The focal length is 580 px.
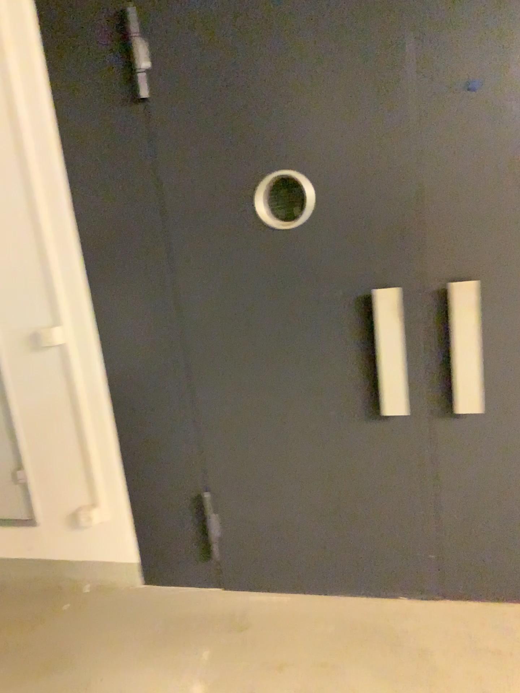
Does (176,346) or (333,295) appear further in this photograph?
(176,346)

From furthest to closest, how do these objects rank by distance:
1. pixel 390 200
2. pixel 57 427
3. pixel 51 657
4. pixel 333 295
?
pixel 57 427 → pixel 51 657 → pixel 333 295 → pixel 390 200

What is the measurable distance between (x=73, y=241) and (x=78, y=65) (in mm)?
616

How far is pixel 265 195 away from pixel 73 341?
959 millimetres

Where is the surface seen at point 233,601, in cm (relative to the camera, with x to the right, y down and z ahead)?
(-10, 105, 231)

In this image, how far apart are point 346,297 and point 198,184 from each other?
0.66 meters

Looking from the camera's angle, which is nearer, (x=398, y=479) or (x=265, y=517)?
(x=398, y=479)

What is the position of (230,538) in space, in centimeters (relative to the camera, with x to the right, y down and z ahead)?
(-12, 81, 235)

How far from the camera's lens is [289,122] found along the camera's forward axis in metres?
1.89

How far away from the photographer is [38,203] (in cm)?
217

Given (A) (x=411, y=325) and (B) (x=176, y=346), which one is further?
(B) (x=176, y=346)

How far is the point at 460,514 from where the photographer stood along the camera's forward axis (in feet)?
6.86

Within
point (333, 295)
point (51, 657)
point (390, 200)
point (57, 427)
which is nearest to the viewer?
point (390, 200)

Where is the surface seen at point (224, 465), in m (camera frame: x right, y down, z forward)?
(-0.13, 0.50, 2.27)

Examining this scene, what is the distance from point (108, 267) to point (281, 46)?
99cm

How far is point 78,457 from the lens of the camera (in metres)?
2.42

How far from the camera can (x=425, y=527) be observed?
7.00ft

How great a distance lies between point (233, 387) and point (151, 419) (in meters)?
0.38

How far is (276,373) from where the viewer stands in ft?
6.96

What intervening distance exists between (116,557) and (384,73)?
2174 mm

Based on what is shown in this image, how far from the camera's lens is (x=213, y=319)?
6.98ft

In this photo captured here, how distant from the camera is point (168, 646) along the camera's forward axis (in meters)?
2.11

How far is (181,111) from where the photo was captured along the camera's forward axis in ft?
6.45
